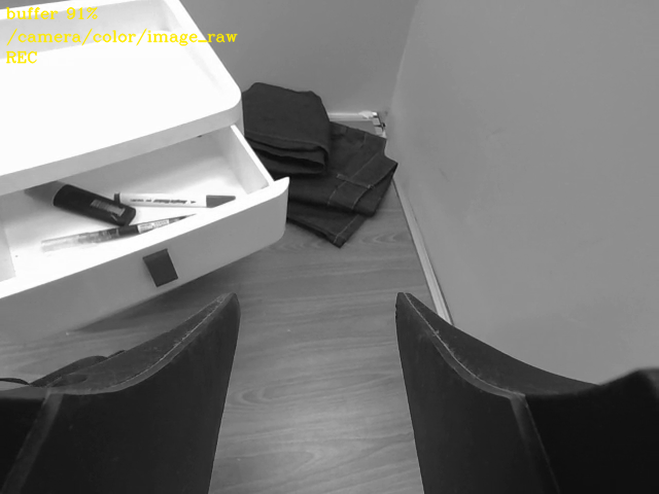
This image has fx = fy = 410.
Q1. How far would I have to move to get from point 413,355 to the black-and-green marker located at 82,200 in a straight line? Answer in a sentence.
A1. Going straight from point 413,355 to the black-and-green marker located at 82,200 covers 397mm.

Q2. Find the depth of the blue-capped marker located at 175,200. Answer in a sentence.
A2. The range from the camera to the blue-capped marker located at 175,200 is 423mm.

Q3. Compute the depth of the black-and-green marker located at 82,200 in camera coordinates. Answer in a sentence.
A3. The distance from the camera to the black-and-green marker located at 82,200 is 396mm.

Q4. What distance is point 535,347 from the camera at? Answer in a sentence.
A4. Seen from the camera, point 535,347 lies at a depth of 458mm.

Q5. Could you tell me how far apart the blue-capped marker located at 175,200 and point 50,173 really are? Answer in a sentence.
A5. The Euclidean distance from the blue-capped marker located at 175,200 to point 50,173 measures 115mm.

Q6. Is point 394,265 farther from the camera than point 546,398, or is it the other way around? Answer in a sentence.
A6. Between point 394,265 and point 546,398, the one lying at greater depth is point 394,265.

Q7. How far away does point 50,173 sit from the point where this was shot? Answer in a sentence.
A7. Point 50,173 has a depth from the camera of 335mm.

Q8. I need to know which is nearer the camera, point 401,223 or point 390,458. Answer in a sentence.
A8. Of the two, point 401,223 and point 390,458, the one nearest the camera is point 390,458.

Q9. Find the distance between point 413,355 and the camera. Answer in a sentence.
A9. Point 413,355 sits 116mm from the camera.

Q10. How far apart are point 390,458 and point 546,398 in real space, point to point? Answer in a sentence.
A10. distance from point 390,458 to point 546,398 is roughly 470mm

